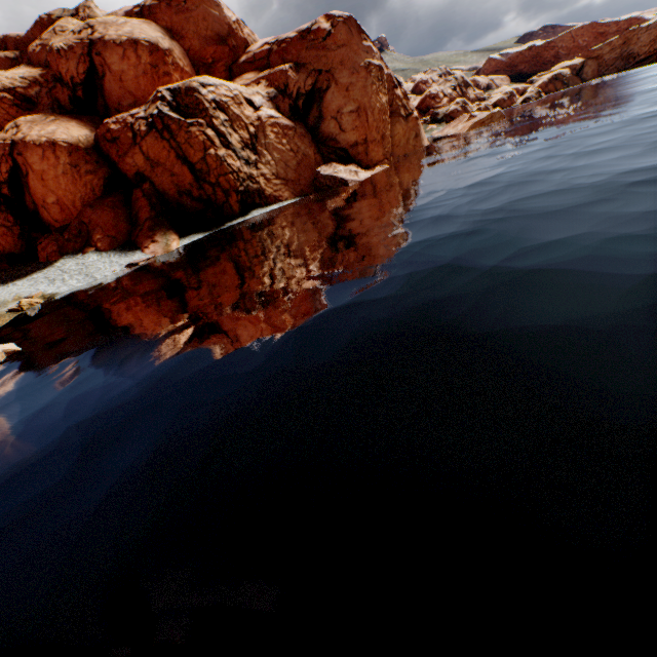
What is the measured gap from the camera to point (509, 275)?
1223 centimetres

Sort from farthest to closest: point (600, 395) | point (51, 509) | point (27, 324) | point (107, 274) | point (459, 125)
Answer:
point (459, 125) > point (107, 274) > point (27, 324) > point (51, 509) > point (600, 395)

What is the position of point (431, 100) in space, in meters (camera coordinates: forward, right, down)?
(75.06, 23.57, -52.19)

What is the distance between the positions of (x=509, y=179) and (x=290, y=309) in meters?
19.5

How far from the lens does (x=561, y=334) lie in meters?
8.91

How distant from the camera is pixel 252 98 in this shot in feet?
141

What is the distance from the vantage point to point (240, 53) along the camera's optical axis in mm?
49844

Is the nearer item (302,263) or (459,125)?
(302,263)

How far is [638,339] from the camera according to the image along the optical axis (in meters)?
8.05

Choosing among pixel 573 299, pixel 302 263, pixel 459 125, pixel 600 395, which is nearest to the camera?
pixel 600 395

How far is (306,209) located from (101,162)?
26.9 metres

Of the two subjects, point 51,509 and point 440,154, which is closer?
point 51,509

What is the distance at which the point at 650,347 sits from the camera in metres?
7.75

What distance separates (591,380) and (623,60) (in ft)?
344

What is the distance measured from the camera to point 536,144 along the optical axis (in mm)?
31266

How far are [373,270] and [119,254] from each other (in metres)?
33.2

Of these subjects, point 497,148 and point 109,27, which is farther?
point 109,27

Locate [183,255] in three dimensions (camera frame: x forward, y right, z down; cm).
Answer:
(3206, -1418, -716)

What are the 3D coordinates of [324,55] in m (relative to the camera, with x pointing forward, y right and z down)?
(44.44, -0.49, -36.87)

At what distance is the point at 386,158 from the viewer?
48.6 m

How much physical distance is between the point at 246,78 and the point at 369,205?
36.4 meters

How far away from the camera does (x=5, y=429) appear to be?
1259 cm

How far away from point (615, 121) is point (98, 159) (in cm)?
5497
